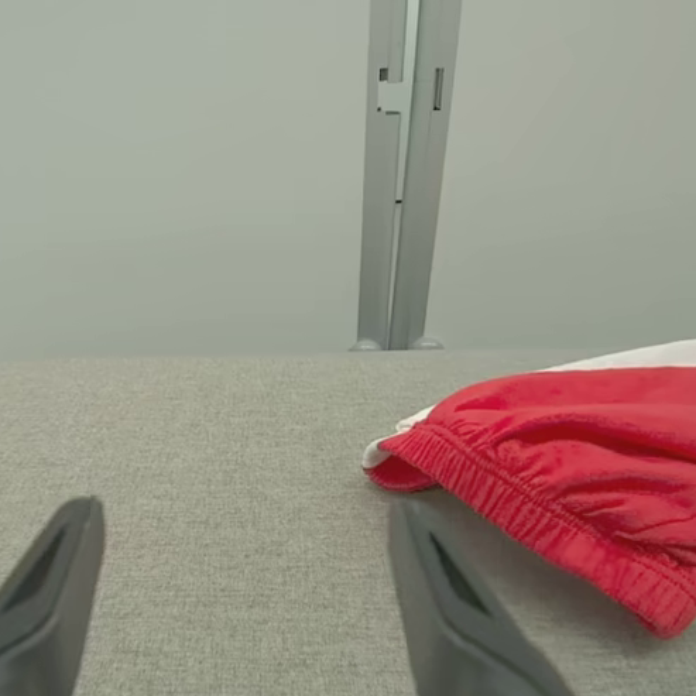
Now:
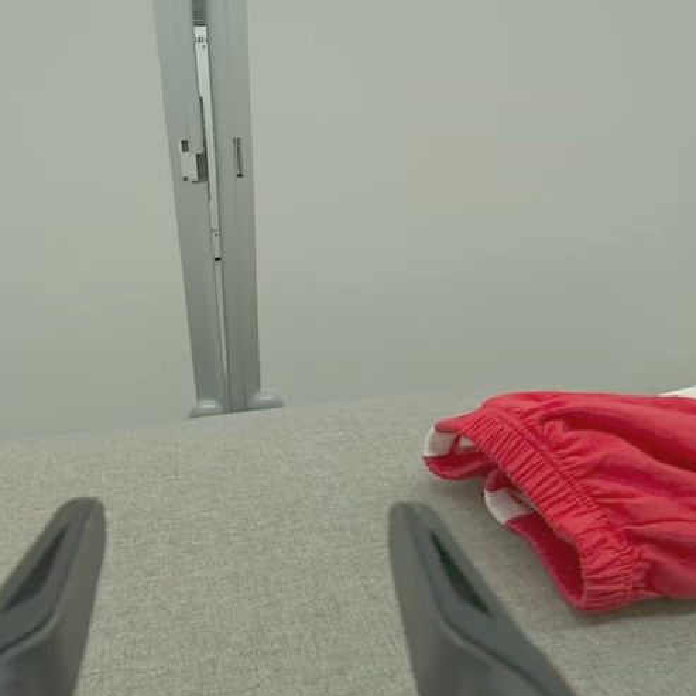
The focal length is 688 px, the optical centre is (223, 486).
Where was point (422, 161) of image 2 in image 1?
[637, 104]
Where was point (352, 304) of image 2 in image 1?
[534, 253]
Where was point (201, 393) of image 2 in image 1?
[362, 333]
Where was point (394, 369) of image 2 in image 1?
[569, 327]
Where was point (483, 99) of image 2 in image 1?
out of view
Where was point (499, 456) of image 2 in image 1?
moved
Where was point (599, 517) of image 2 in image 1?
moved
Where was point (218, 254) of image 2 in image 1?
[401, 190]
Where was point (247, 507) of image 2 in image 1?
hidden
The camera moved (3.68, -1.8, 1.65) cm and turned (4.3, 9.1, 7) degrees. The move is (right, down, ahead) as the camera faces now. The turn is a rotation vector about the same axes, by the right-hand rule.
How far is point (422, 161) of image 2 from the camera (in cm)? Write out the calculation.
Same point in image 1: (637, 104)
Lens distortion: too large to triangulate
Depth ≈ 67.8 cm
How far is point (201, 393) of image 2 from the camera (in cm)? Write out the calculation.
Same point in image 1: (362, 333)
Lens distortion: small
Corrected for the turn = (362, 333) rotated by (-4.3, -9.1, -7) degrees = (234, 380)
Shift in x = 234 - 201 = 33 px
Pixels from centre = 234 - 223 = 11 px
Depth = (focal length * move right - pixels from centre * move ahead) / shift = (688 * 3.68 - 11 * 1.65) / 33 = (2531.84 - 18.15) / 33 = 2513.69 / 33 = 76.2 cm
